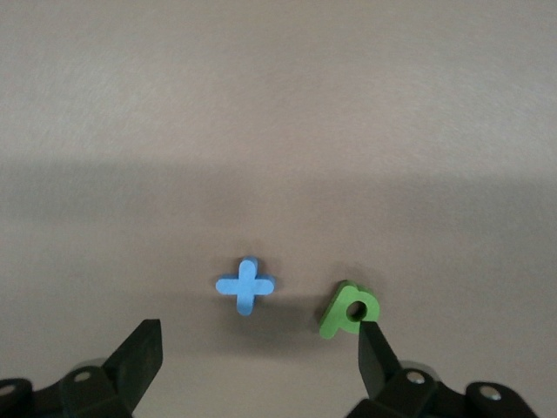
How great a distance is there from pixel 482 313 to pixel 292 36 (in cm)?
17.3

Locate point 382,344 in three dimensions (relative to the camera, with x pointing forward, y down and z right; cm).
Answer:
(12.8, 5.0, 3.8)

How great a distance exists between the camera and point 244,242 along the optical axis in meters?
0.18

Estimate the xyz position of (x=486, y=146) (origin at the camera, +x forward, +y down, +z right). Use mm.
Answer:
(165, -33, 101)

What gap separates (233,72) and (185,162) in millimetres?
50

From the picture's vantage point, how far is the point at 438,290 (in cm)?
17.9

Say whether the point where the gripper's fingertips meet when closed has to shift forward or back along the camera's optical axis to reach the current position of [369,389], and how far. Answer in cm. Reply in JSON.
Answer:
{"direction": "back", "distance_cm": 3.2}

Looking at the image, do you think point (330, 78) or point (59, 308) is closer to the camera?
point (330, 78)

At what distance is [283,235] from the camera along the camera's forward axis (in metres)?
0.18

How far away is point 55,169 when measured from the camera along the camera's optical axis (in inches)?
6.87

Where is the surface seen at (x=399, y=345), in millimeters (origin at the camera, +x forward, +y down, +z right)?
(185, 73, 65)

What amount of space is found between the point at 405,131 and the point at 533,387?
0.524 ft

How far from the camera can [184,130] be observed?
16.9 centimetres

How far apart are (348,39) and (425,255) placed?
114mm

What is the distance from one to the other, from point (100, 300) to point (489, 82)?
0.23 m

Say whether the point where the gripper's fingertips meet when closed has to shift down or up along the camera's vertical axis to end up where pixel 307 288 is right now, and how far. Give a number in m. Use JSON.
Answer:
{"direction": "up", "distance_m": 0.022}

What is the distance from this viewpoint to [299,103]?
6.48 inches

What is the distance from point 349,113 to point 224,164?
67mm

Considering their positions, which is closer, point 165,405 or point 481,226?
point 481,226

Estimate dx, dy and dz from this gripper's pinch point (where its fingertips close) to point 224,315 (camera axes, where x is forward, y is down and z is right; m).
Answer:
(0.021, -0.006, -0.021)

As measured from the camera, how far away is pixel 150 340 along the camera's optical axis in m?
0.14

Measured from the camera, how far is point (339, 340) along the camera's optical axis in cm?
18.6

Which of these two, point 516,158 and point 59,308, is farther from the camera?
point 59,308

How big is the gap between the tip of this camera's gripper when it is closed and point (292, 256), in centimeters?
4.5

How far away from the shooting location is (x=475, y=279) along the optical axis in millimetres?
177
